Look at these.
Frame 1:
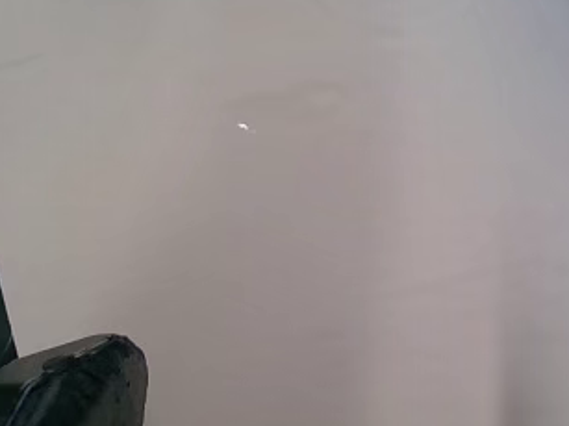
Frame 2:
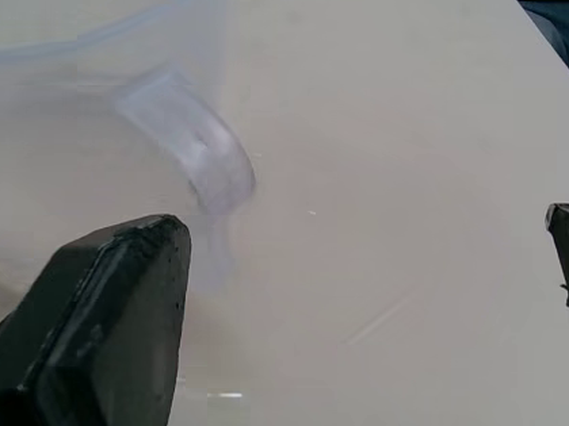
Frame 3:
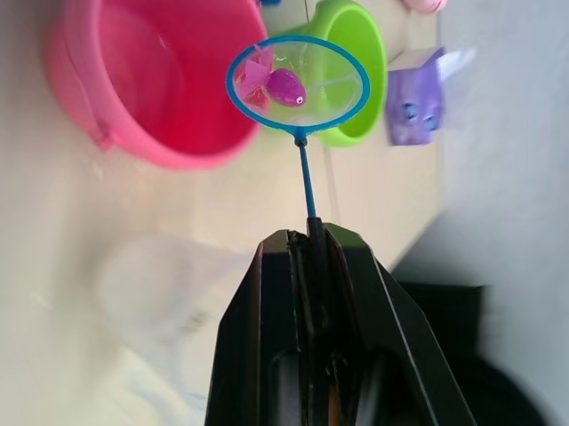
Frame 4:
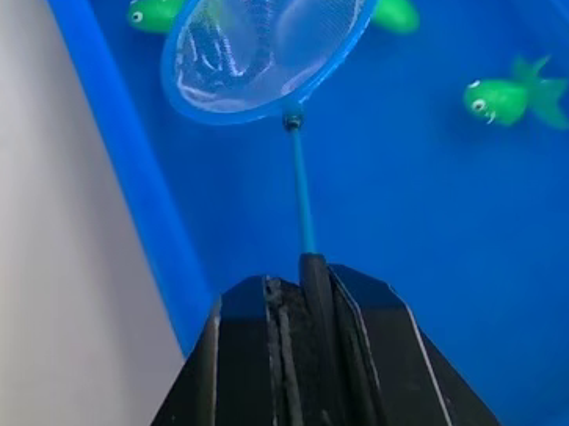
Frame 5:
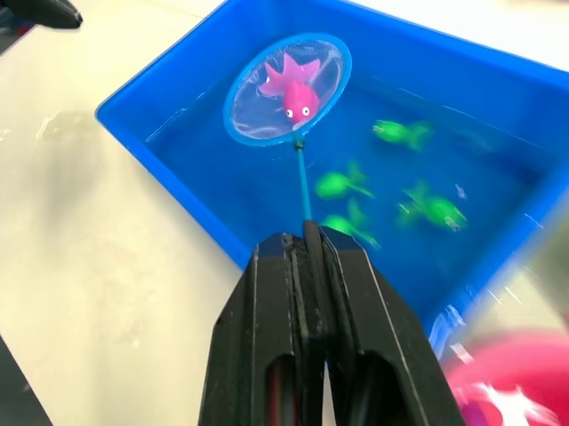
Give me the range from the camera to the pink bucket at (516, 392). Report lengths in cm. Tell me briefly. I'd say 16.8 cm.
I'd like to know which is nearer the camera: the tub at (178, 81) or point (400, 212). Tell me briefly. Point (400, 212), by the look of it.
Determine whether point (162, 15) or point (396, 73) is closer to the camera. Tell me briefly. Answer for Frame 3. I'd say point (162, 15).
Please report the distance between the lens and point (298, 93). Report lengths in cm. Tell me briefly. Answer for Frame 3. Estimated at 18.3 cm.
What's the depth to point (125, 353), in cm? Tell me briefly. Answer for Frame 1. Somewhere near 9.3 cm.
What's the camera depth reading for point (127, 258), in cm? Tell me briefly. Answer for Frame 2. It's roughly 7.5 cm from the lens.
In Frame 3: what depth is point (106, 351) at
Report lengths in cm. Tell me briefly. 23.9 cm from the camera.
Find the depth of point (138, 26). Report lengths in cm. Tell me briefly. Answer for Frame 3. Somewhere near 21.9 cm.
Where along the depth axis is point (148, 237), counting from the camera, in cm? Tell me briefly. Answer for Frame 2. Somewhere near 8.3 cm.
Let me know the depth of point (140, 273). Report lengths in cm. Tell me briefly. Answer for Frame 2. 7.4 cm, roughly.
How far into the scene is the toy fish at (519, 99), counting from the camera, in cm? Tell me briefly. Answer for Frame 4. 22.1 cm, roughly.
